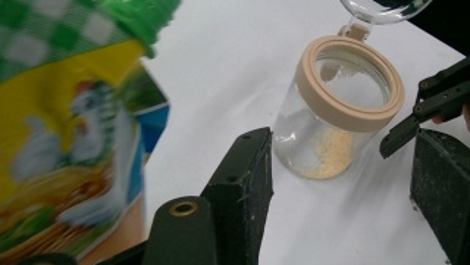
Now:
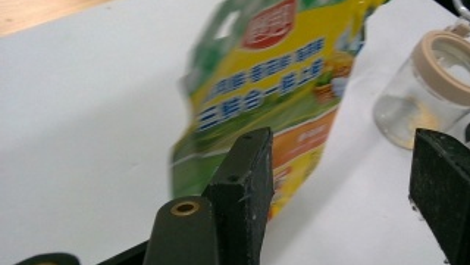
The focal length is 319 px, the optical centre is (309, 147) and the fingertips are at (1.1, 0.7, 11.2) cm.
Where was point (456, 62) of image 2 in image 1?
[357, 69]
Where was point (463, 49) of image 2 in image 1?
[361, 55]
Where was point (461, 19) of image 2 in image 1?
[354, 18]
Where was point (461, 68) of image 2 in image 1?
[365, 76]
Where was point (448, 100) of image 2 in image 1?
[345, 128]
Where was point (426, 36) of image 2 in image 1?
[310, 47]
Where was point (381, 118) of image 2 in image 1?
[282, 145]
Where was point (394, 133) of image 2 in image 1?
[298, 162]
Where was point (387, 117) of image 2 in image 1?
[289, 141]
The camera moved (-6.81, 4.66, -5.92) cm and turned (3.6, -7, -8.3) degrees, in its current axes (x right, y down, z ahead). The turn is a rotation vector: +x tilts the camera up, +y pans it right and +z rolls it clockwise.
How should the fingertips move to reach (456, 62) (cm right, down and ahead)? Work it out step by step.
Match in image 1: (357, 69)
Lens distortion: small
Corrected for the turn = (357, 69) rotated by (-3.6, 7, 8.3) degrees = (406, 99)
Shift in x = 406 - 456 = -50 px
Pixels from centre = 406 - 309 = 97 px
Depth = (focal length * move right - pixels from centre * move ahead) / shift = (319 * (-6.81) - 97 * (-5.92)) / (-50) = (-2172.39 - (-574.24)) / (-50) = -1598.15 / (-50) = 32.0 cm
Right of the camera = (x - centre x) * depth / focal length = (456 - 309) * 32.0 / 319 = 14.7 cm
Down from the camera = (y - centre y) * depth / focal length = (62 - 147) * 32.0 / 319 = -8.5 cm
From the fingertips = (right, down, depth) - fingertips = (14.7, -8.5, 32.0) - (1.1, 0.7, 11.2) = (13.6, -9.2, 20.8) cm
Is that point where the fingertips would close? no
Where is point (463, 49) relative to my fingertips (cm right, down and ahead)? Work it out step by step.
Match in image 1: (361, 55)
Lens distortion: small
Corrected for the turn = (361, 55) rotated by (-3.6, 7, 8.3) degrees = (412, 85)
Shift in x = 412 - 463 = -51 px
Pixels from centre = 412 - 309 = 103 px
Depth = (focal length * move right - pixels from centre * move ahead) / shift = (319 * (-6.81) - 103 * (-5.92)) / (-51) = (-2172.39 - (-609.76)) / (-51) = -1562.63 / (-51) = 30.6 cm
Right of the camera: about 14.9 cm
Down from the camera: about -9.5 cm
From the fingertips = (right, down, depth) - fingertips = (14.9, -9.5, 30.6) - (1.1, 0.7, 11.2) = (13.8, -10.2, 19.4) cm
Is that point where the fingertips would close? no
